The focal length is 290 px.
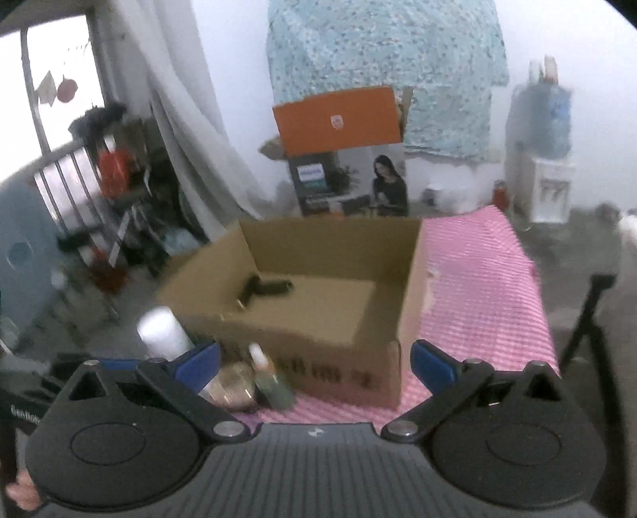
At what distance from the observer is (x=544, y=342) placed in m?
0.276

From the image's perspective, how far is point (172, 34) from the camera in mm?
912

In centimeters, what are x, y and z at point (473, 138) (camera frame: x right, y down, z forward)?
(85.3, -71.8, 133.8)

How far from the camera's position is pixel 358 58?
127.9cm

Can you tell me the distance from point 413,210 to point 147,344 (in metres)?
1.552

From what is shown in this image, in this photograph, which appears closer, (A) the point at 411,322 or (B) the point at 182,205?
(A) the point at 411,322

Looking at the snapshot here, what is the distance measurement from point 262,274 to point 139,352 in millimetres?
973

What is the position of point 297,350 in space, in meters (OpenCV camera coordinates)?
(-0.017, 0.071, 0.261)

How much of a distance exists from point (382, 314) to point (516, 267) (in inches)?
9.24

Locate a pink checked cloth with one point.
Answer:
(482, 287)

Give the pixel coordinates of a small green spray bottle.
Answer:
(272, 384)

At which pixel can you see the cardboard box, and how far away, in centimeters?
[318,294], 46.1 centimeters

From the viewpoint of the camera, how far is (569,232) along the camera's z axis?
3.721 ft

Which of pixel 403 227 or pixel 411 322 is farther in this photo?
pixel 403 227

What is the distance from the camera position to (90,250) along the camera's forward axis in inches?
65.11

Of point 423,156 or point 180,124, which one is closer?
point 180,124

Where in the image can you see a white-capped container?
(161, 328)

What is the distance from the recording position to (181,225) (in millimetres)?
1650

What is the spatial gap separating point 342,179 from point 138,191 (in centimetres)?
120.4

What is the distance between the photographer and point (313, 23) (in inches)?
47.58

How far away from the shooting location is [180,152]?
123.8 cm
